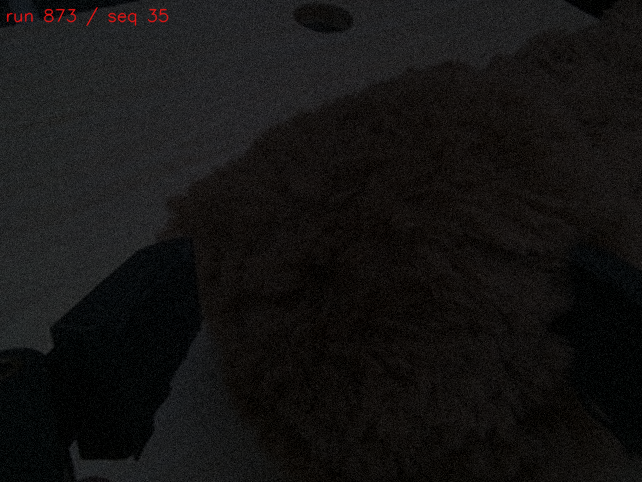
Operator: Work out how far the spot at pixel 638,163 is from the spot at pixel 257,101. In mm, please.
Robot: 228 mm
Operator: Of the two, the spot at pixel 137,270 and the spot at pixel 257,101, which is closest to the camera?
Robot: the spot at pixel 137,270
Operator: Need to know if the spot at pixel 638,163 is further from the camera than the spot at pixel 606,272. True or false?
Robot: true
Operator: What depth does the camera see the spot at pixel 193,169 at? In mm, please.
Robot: 246 mm
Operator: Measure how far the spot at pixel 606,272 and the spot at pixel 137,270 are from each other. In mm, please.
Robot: 85 mm
